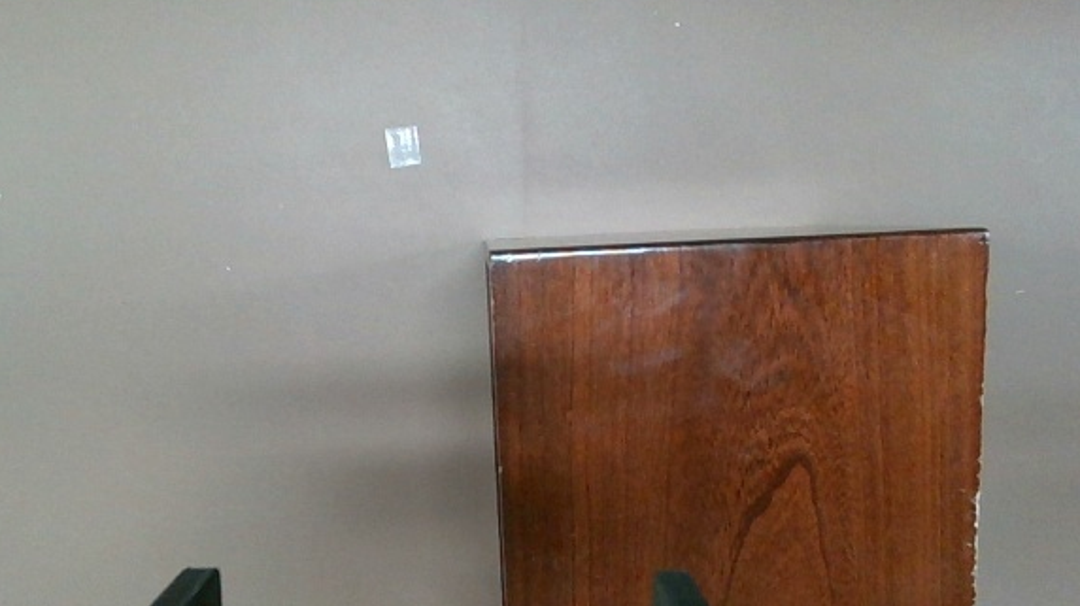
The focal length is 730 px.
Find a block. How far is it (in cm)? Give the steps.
Position in the image: (748, 416)
Edges: (500, 501), (977, 487)
Apparent size = √((977 − 500)² + (501 − 487)²) = 477 px
Actual size ≈ 25.5 cm
Depth = focal length × actual size / apparent size = 730 × 25.5 / 477 = 39.0 cm
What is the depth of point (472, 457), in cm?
59.4
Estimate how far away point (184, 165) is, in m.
0.56
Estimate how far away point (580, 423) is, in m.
0.38
